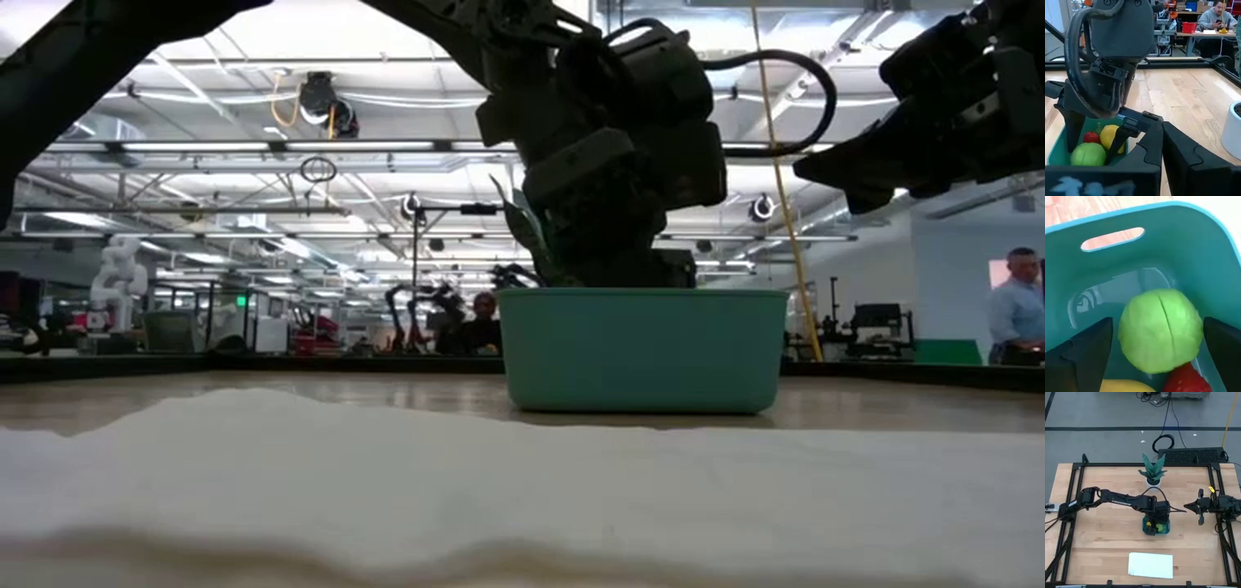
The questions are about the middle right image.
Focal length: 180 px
1. pointing at the teal tupperware at (1050, 277): required horizontal and vertical move
Reply in plain English.
Lining the jaws up with the teal tupperware at (1050, 277) requires a translation of 0.060 meters to the left and 0.032 meters up.
